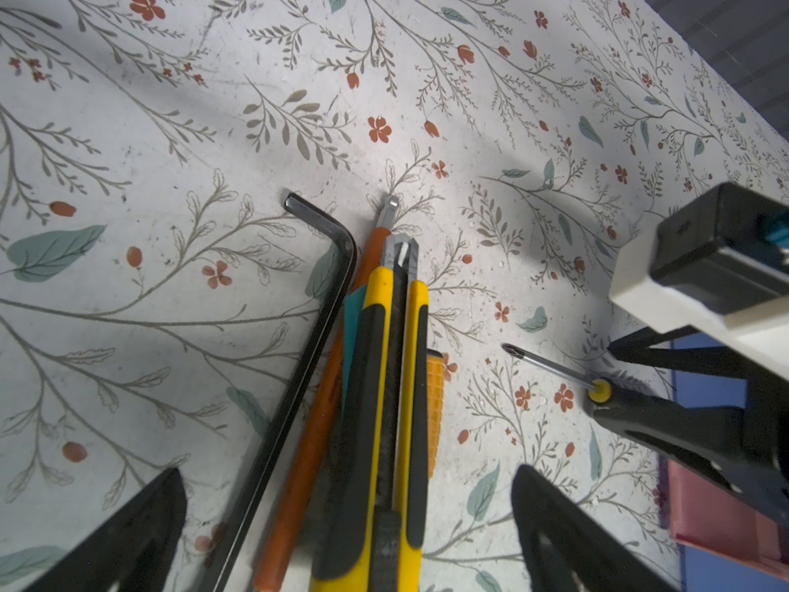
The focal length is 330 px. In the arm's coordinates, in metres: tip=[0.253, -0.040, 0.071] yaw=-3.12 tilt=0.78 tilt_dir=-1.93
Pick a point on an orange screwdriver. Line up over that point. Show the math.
Orange screwdriver: at (313, 435)
Spot straight below the gripper: (297, 451)
Error right in the picture: about 0.007 m
Error up in the picture: about 0.007 m
Picture right, in the arm's axes = (cos(yaw), sin(yaw)) = (cos(-3.12), sin(-3.12)) = (-1.000, -0.022)
Picture up, in the arm's axes = (-sin(yaw), cos(yaw)) = (0.022, -1.000)
Move = error right * picture right + error up * picture up = 0.007 * (-1.000, -0.022) + 0.007 * (0.022, -1.000) = (-0.007, -0.007) m
Goal = tip + move = (0.253, -0.040) + (-0.007, -0.007) = (0.246, -0.047) m
Distance to move = sqrt((-0.007)^2 + (-0.007)^2) = 0.010 m
Lined up to begin with (within 0.02 m)? 0.010 < 0.02, so yes
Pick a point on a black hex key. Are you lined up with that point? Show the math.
Black hex key: at (330, 314)
Spot straight below the gripper: (297, 451)
Error right in the picture: about 0.014 m
Error up in the picture: about 0.059 m
Picture right, in the arm's axes = (cos(yaw), sin(yaw)) = (cos(-3.12), sin(-3.12)) = (-1.000, -0.022)
Picture up, in the arm's axes = (-sin(yaw), cos(yaw)) = (0.022, -1.000)
Move = error right * picture right + error up * picture up = 0.014 * (-1.000, -0.022) + 0.059 * (0.022, -1.000) = (-0.013, -0.059) m
Goal = tip + move = (0.253, -0.040) + (-0.013, -0.059) = (0.240, -0.099) m
Distance to move = sqrt((-0.013)^2 + (-0.059)^2) = 0.060 m
Lined up (within 0.02 m)? 0.060 >= 0.02, so no
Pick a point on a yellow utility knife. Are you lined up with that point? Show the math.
Yellow utility knife: at (385, 390)
Spot straight below the gripper: (297, 451)
Error right in the picture: about 0.029 m
Error up in the picture: about 0.025 m
Picture right, in the arm's axes = (cos(yaw), sin(yaw)) = (cos(-3.12), sin(-3.12)) = (-1.000, -0.022)
Picture up, in the arm's axes = (-sin(yaw), cos(yaw)) = (0.022, -1.000)
Move = error right * picture right + error up * picture up = 0.029 * (-1.000, -0.022) + 0.025 * (0.022, -1.000) = (-0.028, -0.026) m
Goal = tip + move = (0.253, -0.040) + (-0.028, -0.026) = (0.225, -0.066) m
Distance to move = sqrt((-0.028)^2 + (-0.026)^2) = 0.038 m
Lined up (within 0.02 m)? 0.038 >= 0.02, so no
